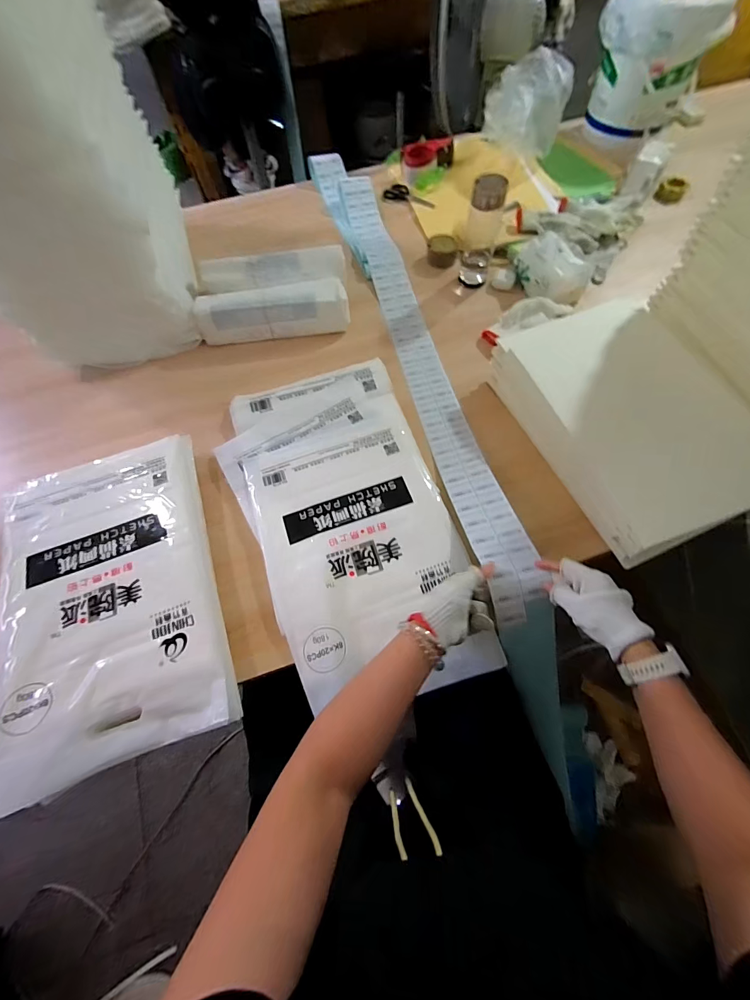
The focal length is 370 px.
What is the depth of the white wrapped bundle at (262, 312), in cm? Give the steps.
Endpoints: (197, 323), (348, 304)
Actual size ≈ 31.1 cm
Size in pixels = √((348 − 197)² + (323 − 304)²) = 152 px
Distance = focal length × actual size ÷ size in pixels = 370 × 31.1 ÷ 152 = 75.7 cm
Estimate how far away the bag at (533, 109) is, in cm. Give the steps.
Endpoints: (547, 47), (509, 150)
Actual size ≈ 27.6 cm
Size in pixels = √((547 − 509)² + (150 − 47)²) = 110 px
Distance = focal length × actual size ÷ size in pixels = 370 × 27.6 ÷ 110 = 92.8 cm
